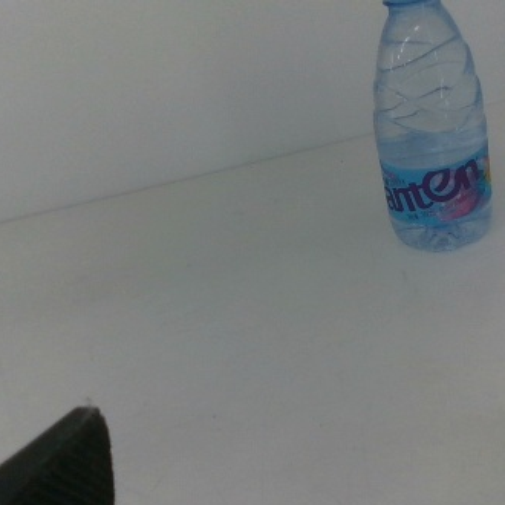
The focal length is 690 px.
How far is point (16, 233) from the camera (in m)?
0.61
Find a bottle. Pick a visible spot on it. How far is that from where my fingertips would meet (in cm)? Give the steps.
Where the fingertips would meet: at (317, 465), depth ≈ 11.9 cm
Bottle: at (429, 114), depth ≈ 39.1 cm
Ahead = object depth − fingertip depth = 39.1 − 11.9 = 27.2 cm
Right of the fingertips ≈ 8.0 cm
Down from the fingertips ≈ -12.5 cm
Distance = √(ahead² + right² + down²) = √(27.2² + 8.0² + (-12.5)²) = 31.0 cm
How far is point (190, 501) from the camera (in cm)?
31.3
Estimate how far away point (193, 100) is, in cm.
59.0
